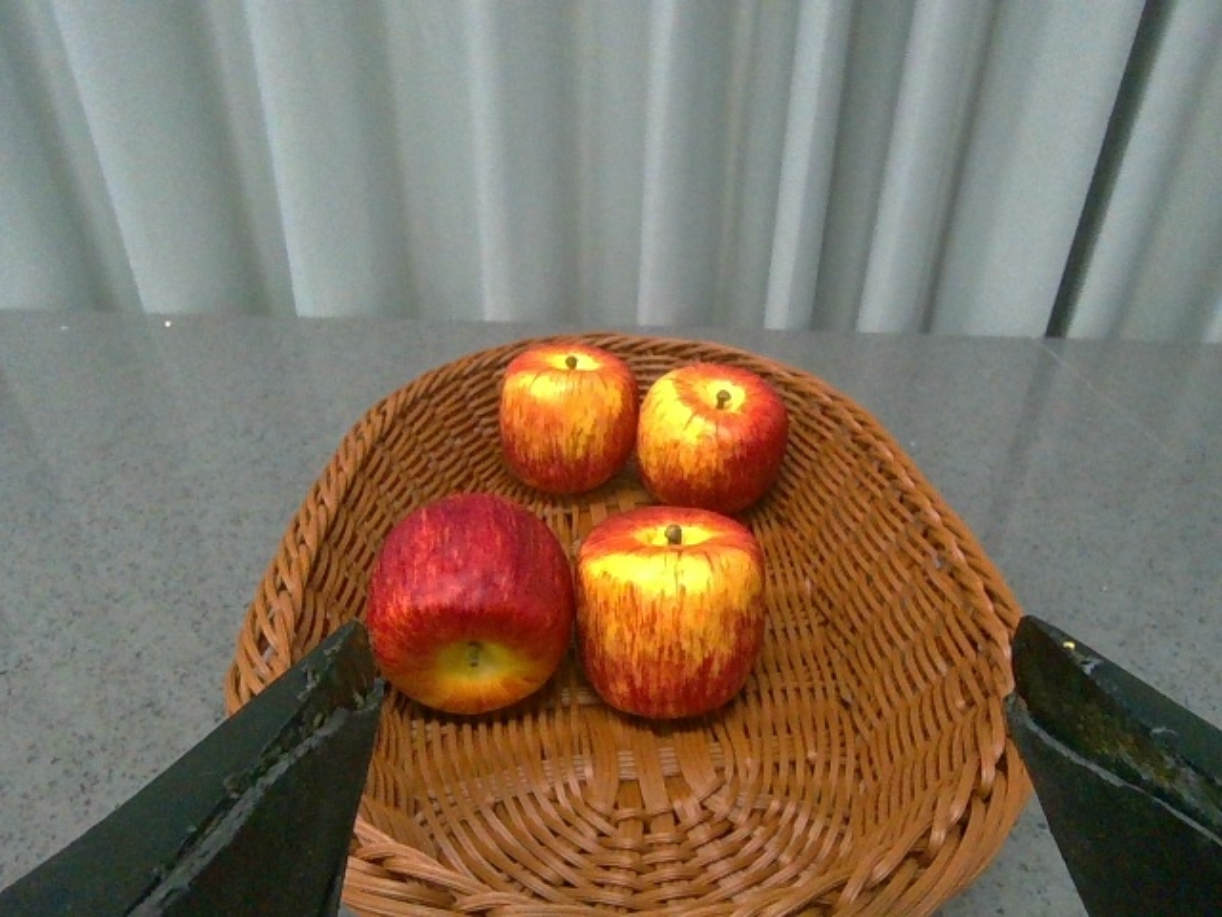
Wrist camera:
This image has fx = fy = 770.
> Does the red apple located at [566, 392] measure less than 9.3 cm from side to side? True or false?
true
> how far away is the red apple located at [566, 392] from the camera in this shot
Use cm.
35.8 cm
